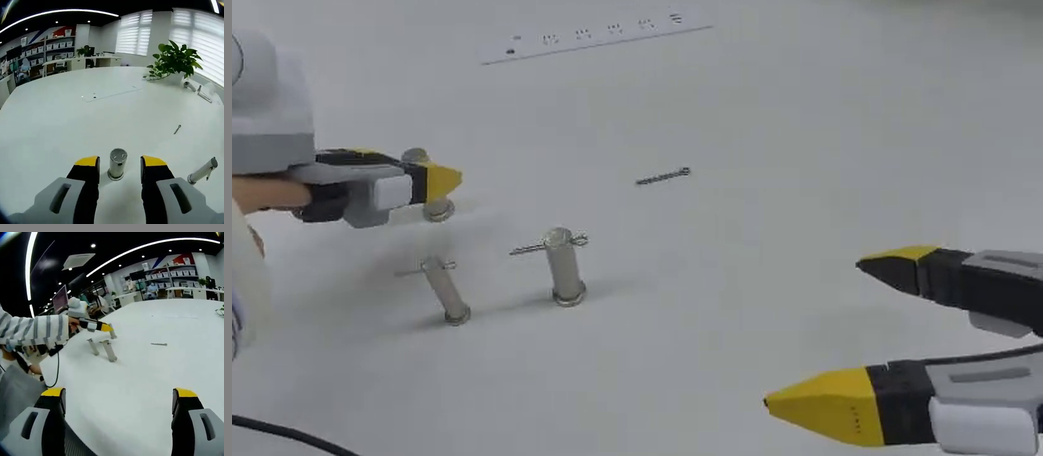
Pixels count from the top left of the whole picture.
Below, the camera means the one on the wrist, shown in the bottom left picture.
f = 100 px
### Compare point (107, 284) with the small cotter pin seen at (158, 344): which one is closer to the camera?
the small cotter pin seen at (158, 344)

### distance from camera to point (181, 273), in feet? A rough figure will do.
approx. 9 feet

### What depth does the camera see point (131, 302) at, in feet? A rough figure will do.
approx. 11 feet

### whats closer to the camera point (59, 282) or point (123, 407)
point (123, 407)

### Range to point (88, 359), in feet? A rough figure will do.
approx. 1 foot

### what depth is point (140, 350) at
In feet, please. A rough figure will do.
approx. 1 foot

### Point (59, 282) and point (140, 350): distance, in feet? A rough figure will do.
approx. 17 feet

